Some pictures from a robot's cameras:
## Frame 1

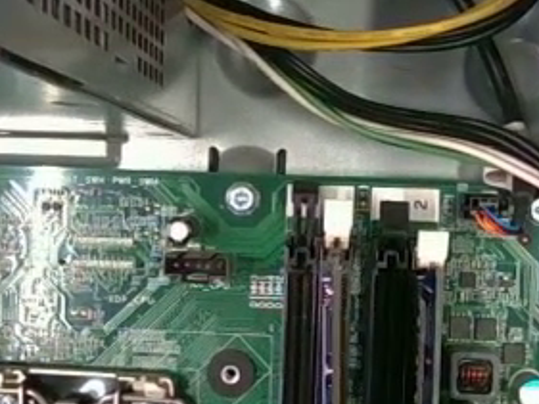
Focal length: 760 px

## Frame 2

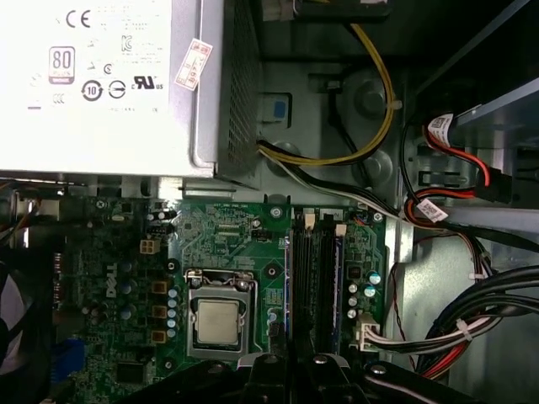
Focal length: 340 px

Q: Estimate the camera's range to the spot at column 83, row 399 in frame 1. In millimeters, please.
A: 188 mm.
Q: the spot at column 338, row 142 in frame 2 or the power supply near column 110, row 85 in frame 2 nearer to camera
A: The power supply near column 110, row 85 in frame 2.
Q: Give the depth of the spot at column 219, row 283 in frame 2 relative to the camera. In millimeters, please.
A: 243 mm.
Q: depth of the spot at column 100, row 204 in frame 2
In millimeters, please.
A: 250 mm.
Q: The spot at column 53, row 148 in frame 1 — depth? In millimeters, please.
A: 194 mm.
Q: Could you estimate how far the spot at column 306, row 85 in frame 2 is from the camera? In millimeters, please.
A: 251 mm.
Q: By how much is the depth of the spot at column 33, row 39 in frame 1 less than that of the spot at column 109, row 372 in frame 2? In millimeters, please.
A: 160 mm.
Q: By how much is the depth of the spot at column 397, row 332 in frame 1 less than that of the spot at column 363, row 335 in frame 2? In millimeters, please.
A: 44 mm.
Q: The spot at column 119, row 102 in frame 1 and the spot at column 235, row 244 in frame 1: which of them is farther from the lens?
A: The spot at column 235, row 244 in frame 1.
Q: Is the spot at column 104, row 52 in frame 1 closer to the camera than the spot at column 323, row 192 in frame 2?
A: Yes.
